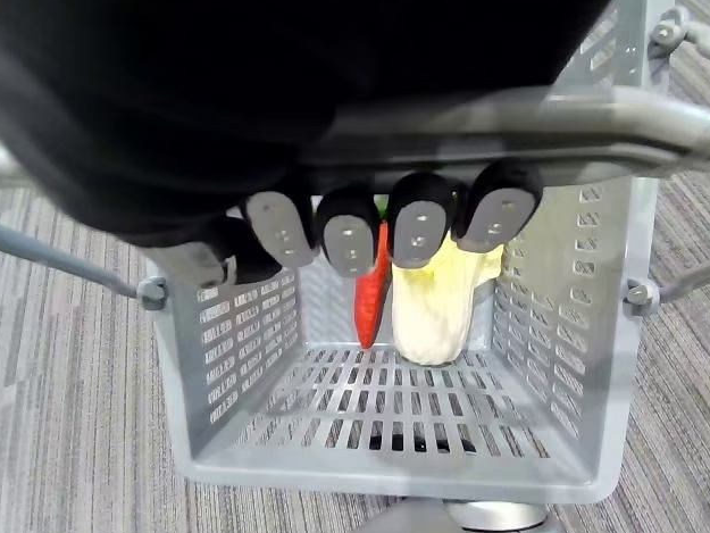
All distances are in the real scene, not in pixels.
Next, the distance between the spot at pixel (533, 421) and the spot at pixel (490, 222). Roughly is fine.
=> 23 cm.
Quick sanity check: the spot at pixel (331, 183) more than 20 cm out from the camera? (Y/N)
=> N.
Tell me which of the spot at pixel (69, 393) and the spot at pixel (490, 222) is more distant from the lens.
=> The spot at pixel (69, 393).
